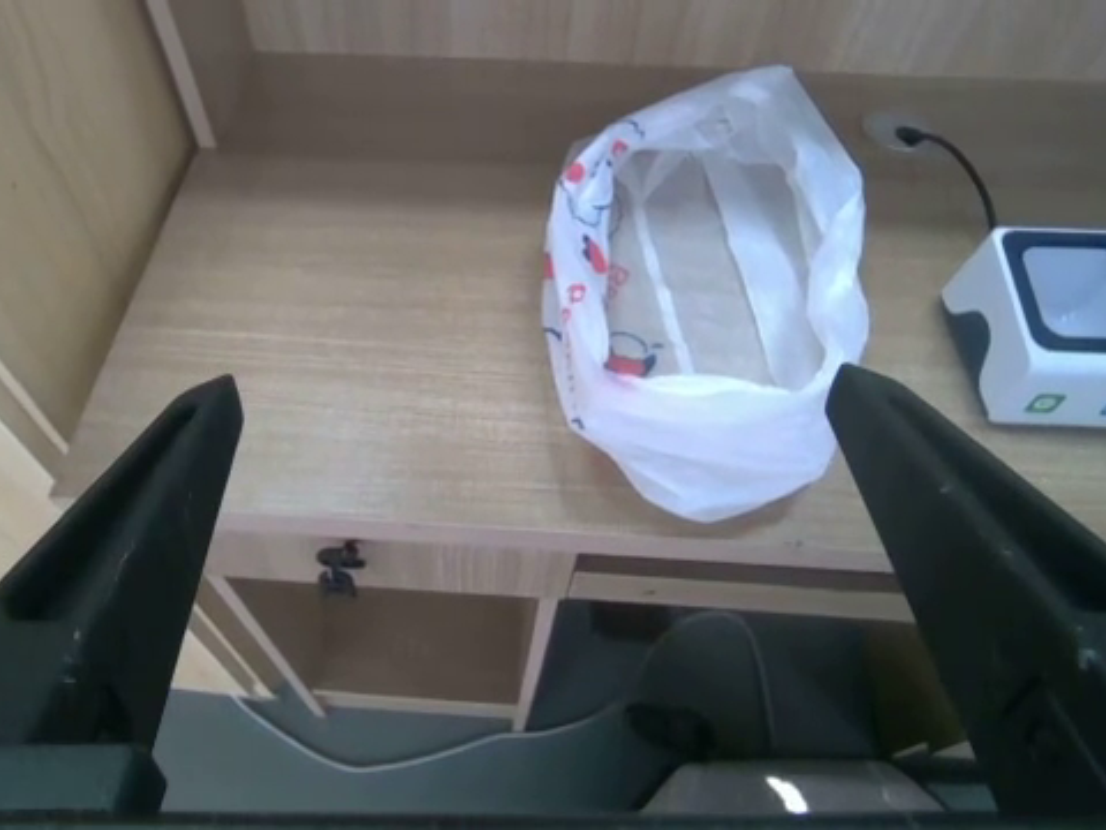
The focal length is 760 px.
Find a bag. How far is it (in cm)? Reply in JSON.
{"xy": [715, 275], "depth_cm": 54.3}
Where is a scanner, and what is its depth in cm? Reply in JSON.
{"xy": [1065, 323], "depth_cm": 44.8}
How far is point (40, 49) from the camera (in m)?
0.441
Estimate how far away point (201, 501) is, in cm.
11.5
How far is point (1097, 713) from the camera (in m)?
0.073
